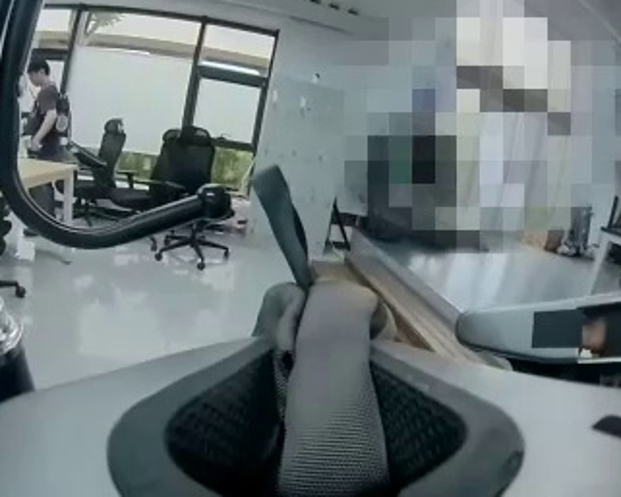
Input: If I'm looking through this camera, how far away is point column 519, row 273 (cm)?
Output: 300.3cm
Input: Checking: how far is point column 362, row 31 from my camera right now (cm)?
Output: 288.9cm
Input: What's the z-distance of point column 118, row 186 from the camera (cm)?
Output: 268.5cm
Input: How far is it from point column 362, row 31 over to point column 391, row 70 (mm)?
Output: 604mm
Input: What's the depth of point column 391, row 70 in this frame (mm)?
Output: 3135mm
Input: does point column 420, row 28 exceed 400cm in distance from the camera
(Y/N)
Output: N
